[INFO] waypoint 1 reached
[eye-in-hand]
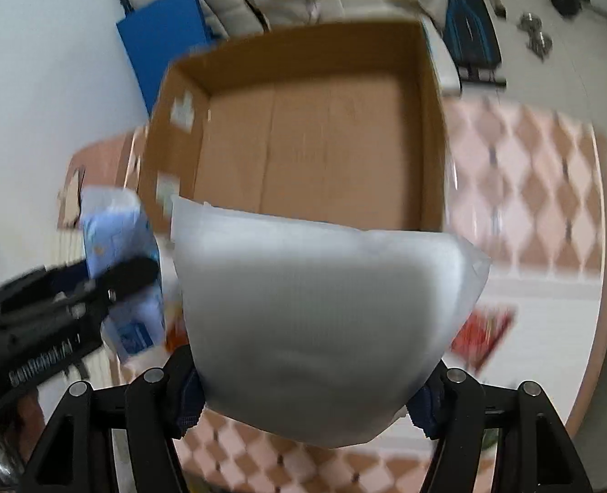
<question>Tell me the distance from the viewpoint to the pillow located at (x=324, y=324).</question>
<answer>0.080 meters</answer>
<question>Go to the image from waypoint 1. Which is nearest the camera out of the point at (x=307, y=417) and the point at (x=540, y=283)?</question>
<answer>the point at (x=307, y=417)</answer>
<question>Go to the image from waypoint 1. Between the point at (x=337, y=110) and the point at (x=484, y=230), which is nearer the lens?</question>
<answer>the point at (x=484, y=230)</answer>
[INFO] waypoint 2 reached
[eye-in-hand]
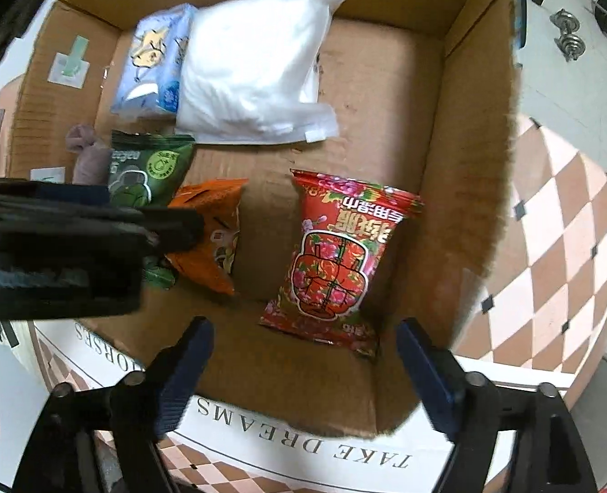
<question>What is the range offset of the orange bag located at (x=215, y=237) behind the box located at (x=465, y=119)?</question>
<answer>0.073 meters</answer>
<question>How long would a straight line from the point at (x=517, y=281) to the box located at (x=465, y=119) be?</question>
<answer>0.155 meters</answer>
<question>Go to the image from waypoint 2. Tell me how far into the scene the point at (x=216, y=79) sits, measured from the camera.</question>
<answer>0.147 meters</answer>
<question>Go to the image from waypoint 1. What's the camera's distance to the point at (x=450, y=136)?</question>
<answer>0.283 meters</answer>
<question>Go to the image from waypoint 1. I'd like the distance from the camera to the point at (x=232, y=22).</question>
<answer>0.732 meters</answer>
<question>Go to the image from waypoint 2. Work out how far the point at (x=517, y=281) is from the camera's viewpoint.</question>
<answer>0.189 meters</answer>
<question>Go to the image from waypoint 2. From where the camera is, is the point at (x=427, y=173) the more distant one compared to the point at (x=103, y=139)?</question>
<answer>no</answer>
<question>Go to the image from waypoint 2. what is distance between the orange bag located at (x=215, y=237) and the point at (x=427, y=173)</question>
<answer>0.153 meters</answer>
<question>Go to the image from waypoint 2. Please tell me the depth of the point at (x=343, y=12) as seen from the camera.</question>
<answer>0.157 meters</answer>
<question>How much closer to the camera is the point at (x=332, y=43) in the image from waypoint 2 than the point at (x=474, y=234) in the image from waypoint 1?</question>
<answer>0.097 meters</answer>
